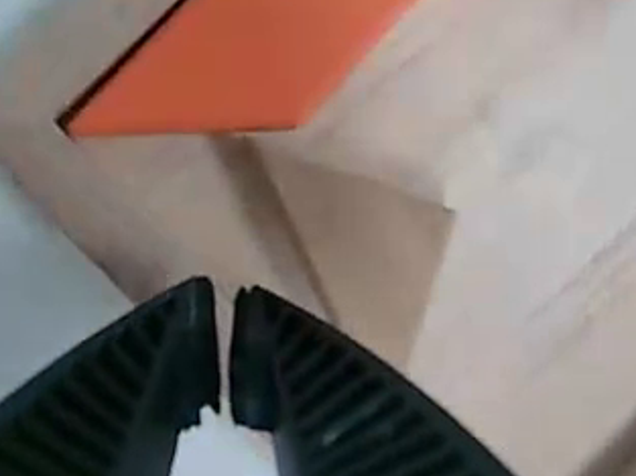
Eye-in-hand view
Prompt: How far does the plain wood-coloured triangle seen at (380, 249) lie from the point of view of this shot (cm)?
Response: 15.6 cm

Prompt: What is the distance between the camera and the spot at (129, 90) (cm)?
Response: 14.0 cm

Prompt: how far apart the orange parallelogram seen at (289, 17) and the plain wood-coloured triangle seen at (380, 249)
Report lengths in cm.
Response: 4.1 cm

Prompt: how far away is the orange parallelogram seen at (289, 17) from the camera in this shot
Report lengths in cm.
Response: 14.2 cm

Prompt: Quick one: depth of the spot at (620, 131) (cm)?
Response: 16.0 cm

Prompt: For this image, is the spot at (80, 149) less than 30 cm away from the camera? Return a boolean.
Response: true

Prompt: Depth estimate for the spot at (9, 31), please. Report lengths in cm.
Response: 14.5 cm

Prompt: What's the range from the camera to the spot at (590, 60) (cm)?
Response: 15.8 cm

